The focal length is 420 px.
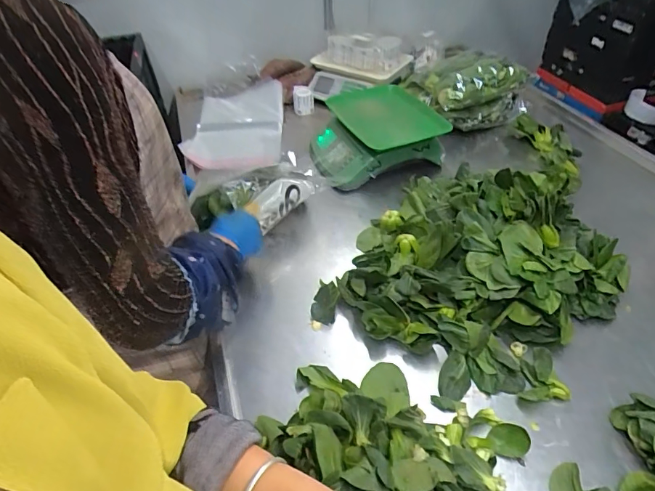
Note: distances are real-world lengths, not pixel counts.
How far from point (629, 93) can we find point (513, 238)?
131.3 centimetres

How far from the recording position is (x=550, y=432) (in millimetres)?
586

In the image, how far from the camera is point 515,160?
46.01 inches

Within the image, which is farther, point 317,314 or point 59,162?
point 317,314

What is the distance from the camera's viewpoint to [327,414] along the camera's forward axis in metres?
0.55

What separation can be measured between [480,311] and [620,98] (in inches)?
57.87

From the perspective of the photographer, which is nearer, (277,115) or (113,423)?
(113,423)

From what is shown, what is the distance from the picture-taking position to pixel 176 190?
0.65 m

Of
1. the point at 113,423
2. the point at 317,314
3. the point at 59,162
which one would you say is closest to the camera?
the point at 113,423

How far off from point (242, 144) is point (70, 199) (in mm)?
822

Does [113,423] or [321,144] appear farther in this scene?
[321,144]

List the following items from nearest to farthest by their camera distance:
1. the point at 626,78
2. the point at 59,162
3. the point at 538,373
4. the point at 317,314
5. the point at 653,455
the point at 59,162, the point at 653,455, the point at 538,373, the point at 317,314, the point at 626,78

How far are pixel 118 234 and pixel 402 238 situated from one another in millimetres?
507

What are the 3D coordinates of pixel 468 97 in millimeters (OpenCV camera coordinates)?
(365, -384, 1103)

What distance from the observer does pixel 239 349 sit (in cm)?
71.3

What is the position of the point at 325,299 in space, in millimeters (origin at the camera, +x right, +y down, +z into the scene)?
(-3, 93, 731)

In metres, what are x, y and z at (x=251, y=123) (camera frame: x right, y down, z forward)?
(-0.215, -0.345, 1.202)

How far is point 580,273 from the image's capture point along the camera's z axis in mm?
713

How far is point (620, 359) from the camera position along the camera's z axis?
663 millimetres

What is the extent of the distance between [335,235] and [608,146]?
0.81 meters

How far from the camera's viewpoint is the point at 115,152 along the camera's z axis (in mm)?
390

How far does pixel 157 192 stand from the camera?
0.58 meters

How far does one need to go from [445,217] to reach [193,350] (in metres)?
0.50
